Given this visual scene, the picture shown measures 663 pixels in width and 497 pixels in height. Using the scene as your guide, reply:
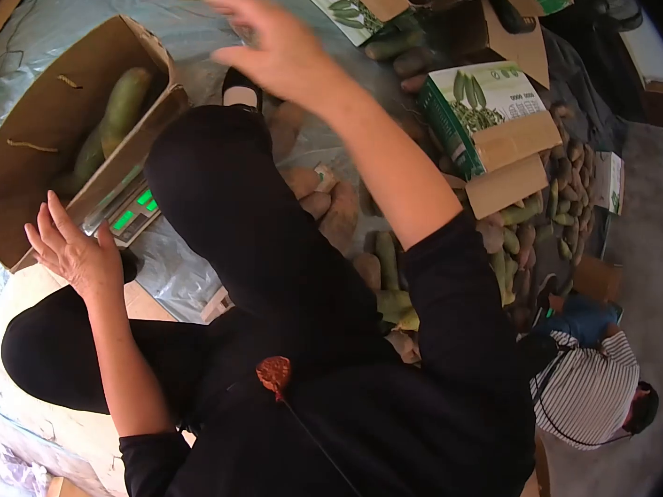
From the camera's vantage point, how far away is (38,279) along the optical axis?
467 millimetres

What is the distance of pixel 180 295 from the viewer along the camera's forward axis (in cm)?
63.9

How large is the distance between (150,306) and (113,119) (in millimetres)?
498

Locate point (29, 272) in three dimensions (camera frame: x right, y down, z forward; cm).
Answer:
(-83.1, 6.4, 46.3)

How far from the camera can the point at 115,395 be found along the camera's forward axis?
0.766 ft

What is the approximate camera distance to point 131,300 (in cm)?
60.5

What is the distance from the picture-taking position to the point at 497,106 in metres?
0.558

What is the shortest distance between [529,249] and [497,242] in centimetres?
33.0

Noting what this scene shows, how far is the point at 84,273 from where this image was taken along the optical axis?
23.1 centimetres

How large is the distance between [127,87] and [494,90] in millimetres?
764

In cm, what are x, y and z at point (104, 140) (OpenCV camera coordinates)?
(-32.4, -16.7, 30.5)

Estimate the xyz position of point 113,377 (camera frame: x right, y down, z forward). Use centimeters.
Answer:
(-24.3, 15.1, 23.5)

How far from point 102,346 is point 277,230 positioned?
0.247 m

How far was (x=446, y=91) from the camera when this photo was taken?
562 millimetres

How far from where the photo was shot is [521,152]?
554 mm

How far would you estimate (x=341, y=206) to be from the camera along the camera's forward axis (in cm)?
65.3
